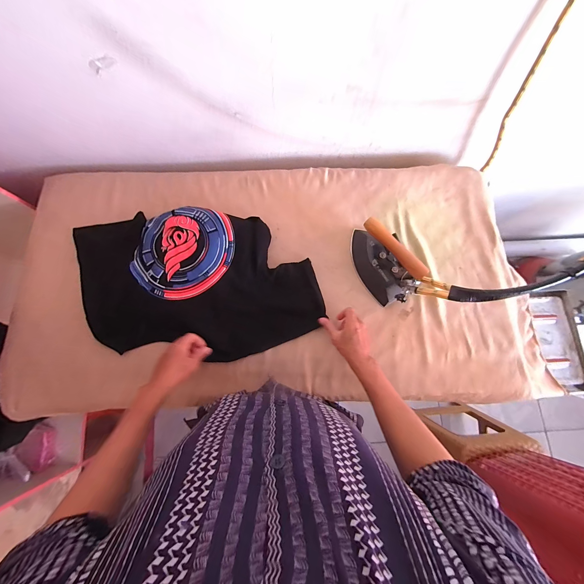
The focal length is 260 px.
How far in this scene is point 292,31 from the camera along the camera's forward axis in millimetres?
452

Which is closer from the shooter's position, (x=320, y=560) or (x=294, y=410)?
(x=320, y=560)

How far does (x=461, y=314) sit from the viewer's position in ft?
2.050

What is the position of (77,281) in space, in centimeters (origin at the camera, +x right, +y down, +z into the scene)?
(-52.3, -2.7, 63.2)

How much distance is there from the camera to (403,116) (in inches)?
25.07

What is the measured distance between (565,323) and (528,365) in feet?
0.547

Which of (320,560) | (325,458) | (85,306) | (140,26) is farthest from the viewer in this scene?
(85,306)

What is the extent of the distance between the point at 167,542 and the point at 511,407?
190.7 centimetres

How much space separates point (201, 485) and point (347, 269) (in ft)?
1.731

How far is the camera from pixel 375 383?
46.0 cm

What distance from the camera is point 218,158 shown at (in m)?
0.730

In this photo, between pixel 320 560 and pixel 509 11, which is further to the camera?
pixel 509 11

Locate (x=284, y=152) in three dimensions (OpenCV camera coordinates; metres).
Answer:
(-0.022, -0.393, 0.733)

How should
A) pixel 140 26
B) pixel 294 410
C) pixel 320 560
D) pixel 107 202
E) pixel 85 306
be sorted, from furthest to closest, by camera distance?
pixel 107 202, pixel 85 306, pixel 140 26, pixel 294 410, pixel 320 560

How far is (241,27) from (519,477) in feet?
3.840

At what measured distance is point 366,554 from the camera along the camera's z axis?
17.2 cm

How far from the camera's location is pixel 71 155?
901mm

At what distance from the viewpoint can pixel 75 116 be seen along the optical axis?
32.97 inches

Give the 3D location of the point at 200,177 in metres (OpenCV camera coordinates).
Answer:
(-0.252, -0.317, 0.717)

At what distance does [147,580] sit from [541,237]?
1963mm

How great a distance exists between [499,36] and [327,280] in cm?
55.4

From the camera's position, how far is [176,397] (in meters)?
0.590

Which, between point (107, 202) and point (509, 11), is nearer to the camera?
point (509, 11)
